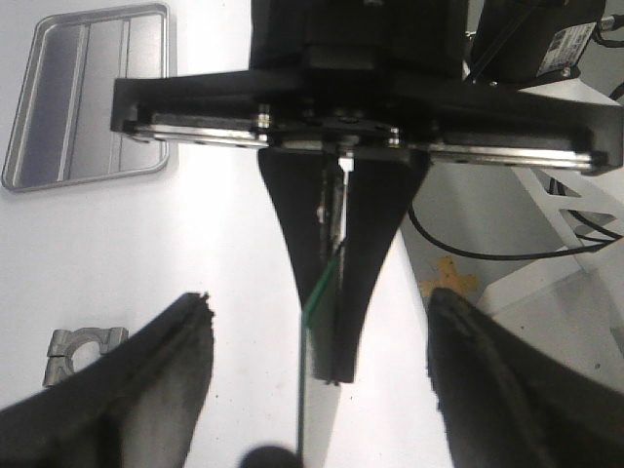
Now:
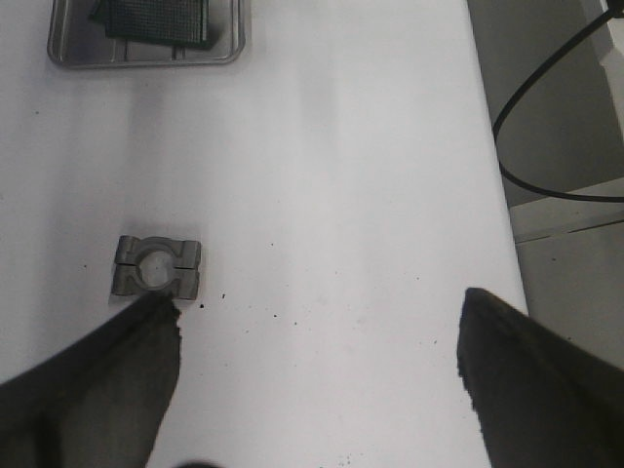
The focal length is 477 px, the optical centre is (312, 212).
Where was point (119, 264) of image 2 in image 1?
[51, 357]
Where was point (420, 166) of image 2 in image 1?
hidden
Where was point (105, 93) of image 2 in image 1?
[50, 208]
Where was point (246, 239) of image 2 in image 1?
hidden
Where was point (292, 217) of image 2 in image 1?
[212, 296]
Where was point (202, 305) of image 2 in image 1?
hidden
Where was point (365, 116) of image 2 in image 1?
hidden
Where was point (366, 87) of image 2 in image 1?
hidden
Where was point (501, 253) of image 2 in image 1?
[406, 306]
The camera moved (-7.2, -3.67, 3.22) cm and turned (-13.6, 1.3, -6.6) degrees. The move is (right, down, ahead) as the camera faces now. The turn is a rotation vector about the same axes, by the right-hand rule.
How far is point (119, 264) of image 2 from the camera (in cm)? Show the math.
Same point in image 1: (51, 357)
Lens distortion: small
Without the rotation = (51, 357) rotated by (13.6, -1.3, 6.6) degrees = (38, 210)
Shift in x = 38 - 119 = -81 px
Pixels from centre = 38 - 312 = -274 px
Depth = (focal length * move right - pixels from centre * move ahead) / shift = (477 * (-7.2) - (-274) * 3.22) / (-81) = (-3434.4 - (-882.28)) / (-81) = -2552.12 / (-81) = 31.5 cm
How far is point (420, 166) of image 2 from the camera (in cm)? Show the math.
Same point in image 1: hidden, so can't triangulate
Depth ~ 34.9 cm
